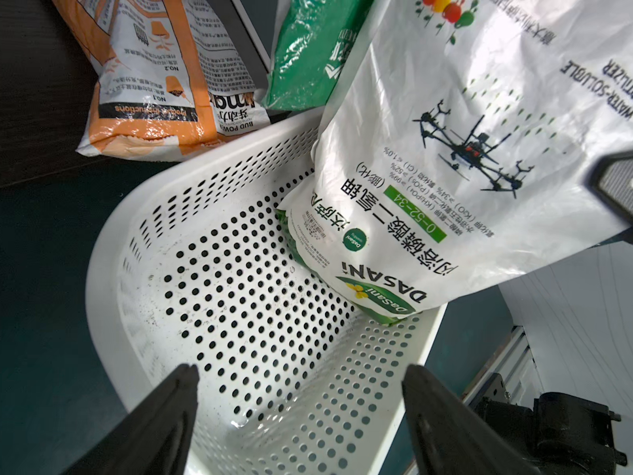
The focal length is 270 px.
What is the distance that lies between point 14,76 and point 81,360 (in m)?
0.192

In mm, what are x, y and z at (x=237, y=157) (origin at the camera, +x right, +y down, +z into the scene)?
(-57, -54, 188)

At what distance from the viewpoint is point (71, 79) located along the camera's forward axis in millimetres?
194

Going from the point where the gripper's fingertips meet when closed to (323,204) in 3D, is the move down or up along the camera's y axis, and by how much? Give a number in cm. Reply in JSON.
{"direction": "up", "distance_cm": 7.3}

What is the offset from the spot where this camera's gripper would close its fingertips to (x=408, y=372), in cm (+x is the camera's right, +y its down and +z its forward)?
(3.8, -0.4, 0.0)

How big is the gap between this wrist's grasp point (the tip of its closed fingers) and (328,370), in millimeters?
197

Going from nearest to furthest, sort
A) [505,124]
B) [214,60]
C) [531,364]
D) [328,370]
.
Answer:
[505,124] < [214,60] < [328,370] < [531,364]

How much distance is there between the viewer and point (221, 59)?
21.1cm

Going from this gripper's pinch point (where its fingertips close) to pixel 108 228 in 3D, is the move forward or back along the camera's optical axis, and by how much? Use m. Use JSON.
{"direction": "forward", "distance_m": 0.030}

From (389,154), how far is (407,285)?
0.341ft

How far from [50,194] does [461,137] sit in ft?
0.910

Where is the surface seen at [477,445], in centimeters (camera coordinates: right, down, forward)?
(3.6, 4.4, 6.4)

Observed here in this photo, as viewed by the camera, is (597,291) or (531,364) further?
(531,364)

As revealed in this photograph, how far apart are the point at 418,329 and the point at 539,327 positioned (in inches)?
21.27

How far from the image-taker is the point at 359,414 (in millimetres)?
227

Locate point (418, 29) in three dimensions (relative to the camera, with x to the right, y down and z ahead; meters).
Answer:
(0.057, -0.110, 0.151)

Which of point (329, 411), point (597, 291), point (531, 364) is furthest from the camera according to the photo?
point (531, 364)

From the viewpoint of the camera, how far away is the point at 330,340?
299mm

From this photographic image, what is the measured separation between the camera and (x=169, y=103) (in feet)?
0.551

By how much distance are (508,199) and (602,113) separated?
0.054 m

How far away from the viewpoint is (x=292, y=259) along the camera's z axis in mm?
290

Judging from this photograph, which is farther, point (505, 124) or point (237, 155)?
point (237, 155)

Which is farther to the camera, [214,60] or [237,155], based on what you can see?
[214,60]

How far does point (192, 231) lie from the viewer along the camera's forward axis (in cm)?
22.8

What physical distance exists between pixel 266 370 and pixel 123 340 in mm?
149

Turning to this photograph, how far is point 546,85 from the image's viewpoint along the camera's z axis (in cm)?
14.4

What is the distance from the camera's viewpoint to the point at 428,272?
21.1 cm
